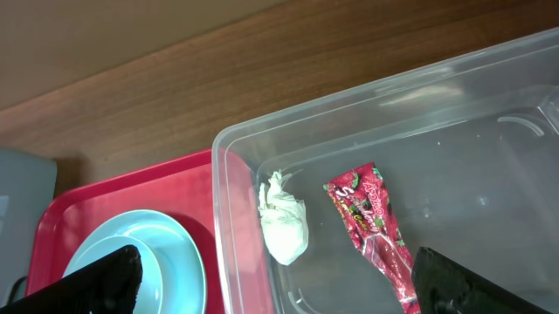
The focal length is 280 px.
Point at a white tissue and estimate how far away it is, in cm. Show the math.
Pixel: (286, 228)
Opposite edges: (275, 171), (290, 263)
Span in pixels = √((290 - 275)² + (263 - 171)²) = 93 px
True span ≈ 9.1 cm
Distance = focal length × true span / span in pixels = 280 × 9.1 / 93 = 27.4 cm
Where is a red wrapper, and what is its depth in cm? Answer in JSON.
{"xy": [376, 231], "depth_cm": 26.2}
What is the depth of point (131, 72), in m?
0.457
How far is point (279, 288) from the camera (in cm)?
27.8
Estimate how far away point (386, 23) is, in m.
0.369
